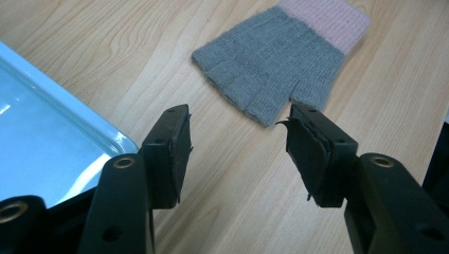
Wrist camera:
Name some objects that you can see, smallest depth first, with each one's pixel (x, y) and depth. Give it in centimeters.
- blue plastic tray: [55, 148], 16.6 cm
- gray knit fingerless glove: [294, 50], 21.7 cm

